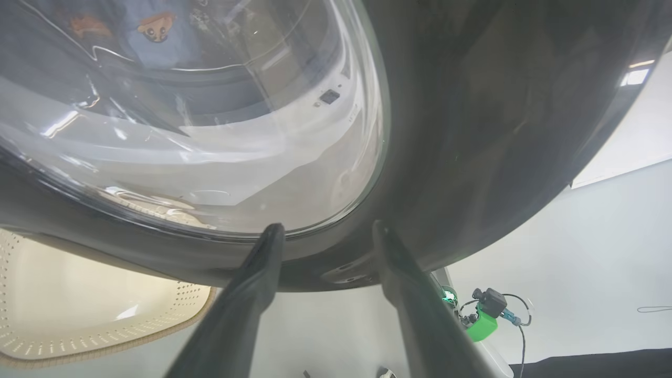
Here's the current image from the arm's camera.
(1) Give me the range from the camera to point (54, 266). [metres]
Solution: Maybe 0.405 m.
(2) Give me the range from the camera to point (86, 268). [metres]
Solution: Maybe 0.439 m.
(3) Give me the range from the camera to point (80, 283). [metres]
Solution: Maybe 0.426 m.
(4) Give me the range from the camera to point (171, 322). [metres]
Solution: Maybe 0.481 m.
